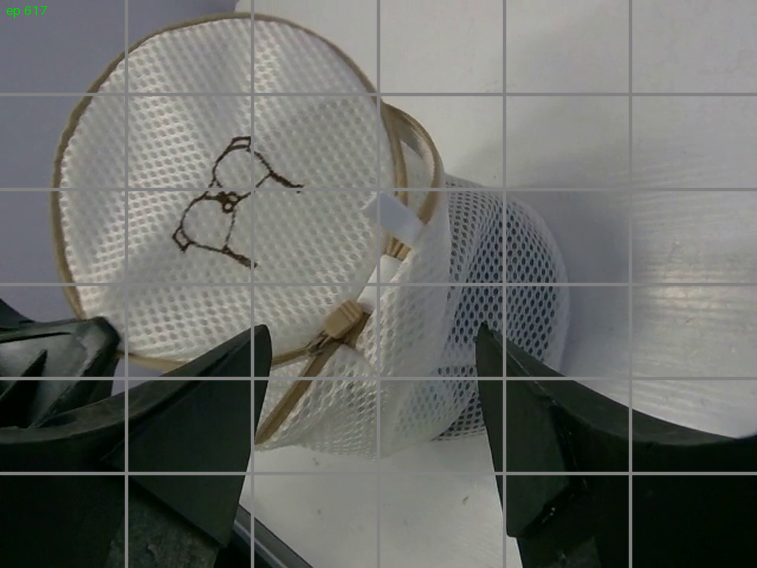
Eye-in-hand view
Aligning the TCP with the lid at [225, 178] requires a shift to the left.
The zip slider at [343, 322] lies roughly 0.03 m from the fingertips.
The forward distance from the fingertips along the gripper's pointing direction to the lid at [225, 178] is 0.08 m.
